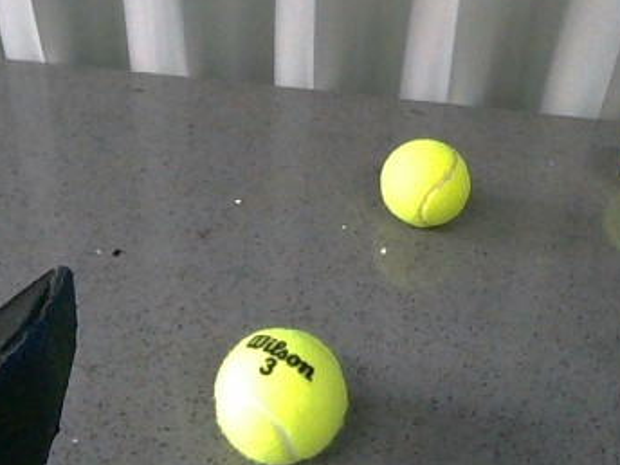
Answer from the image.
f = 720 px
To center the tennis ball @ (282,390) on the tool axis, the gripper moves 1.7 cm to the left and 20.3 cm down.
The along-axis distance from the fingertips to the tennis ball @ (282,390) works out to 16.3 cm.
